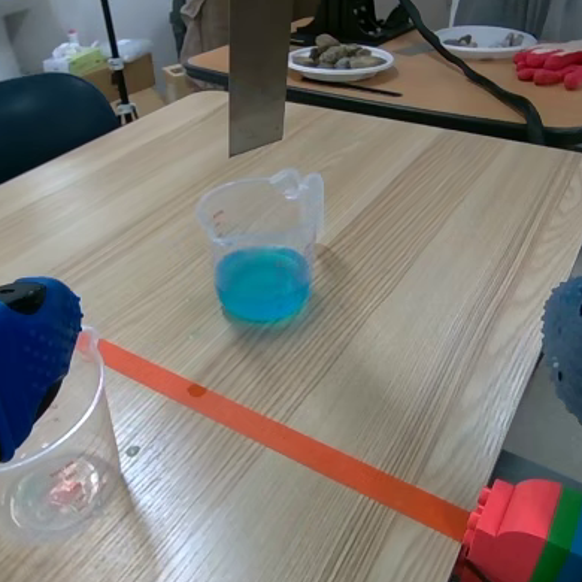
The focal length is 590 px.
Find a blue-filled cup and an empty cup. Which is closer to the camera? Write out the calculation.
Blue-filled cup: at (264, 246), depth ≈ 41.7 cm
Empty cup: at (67, 461), depth ≈ 28.3 cm
Compare the depths: 28.3 < 41.7
Closer to the camera: empty cup
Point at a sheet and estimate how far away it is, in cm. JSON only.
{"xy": [264, 27], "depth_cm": 33.0}
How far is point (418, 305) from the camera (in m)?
0.47
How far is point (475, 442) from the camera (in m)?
0.35
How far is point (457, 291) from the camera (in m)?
0.47
